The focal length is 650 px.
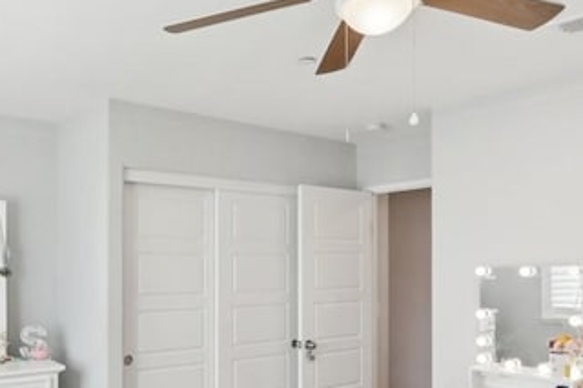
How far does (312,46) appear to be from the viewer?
3.05 meters

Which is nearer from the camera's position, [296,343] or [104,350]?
[104,350]

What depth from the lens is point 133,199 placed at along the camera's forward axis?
12.9 feet

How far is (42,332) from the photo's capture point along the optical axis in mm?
3909

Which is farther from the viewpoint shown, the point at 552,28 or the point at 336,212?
the point at 336,212

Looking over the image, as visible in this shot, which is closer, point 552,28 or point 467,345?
point 552,28

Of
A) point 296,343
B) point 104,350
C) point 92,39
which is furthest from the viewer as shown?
point 296,343

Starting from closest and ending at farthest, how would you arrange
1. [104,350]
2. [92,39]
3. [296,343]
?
[92,39], [104,350], [296,343]

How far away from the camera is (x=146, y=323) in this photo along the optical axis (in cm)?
393

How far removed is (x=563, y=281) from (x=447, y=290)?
26.9 inches

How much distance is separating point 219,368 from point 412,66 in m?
2.26

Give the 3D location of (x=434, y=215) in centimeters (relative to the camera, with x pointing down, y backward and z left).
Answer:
(15, -427, -88)

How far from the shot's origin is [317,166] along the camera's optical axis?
16.6ft

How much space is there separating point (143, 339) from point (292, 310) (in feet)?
4.14

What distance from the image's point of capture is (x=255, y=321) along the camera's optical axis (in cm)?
451

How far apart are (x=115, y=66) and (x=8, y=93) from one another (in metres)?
0.85

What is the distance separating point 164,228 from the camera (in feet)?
13.4

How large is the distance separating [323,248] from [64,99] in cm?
213

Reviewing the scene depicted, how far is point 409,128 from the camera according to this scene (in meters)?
4.85

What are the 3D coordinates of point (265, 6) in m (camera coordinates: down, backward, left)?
(-0.54, -1.96, 0.09)

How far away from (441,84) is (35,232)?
2692 mm

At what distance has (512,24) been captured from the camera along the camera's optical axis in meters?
2.26

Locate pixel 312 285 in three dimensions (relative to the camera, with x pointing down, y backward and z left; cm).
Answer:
(66, -469, -14)
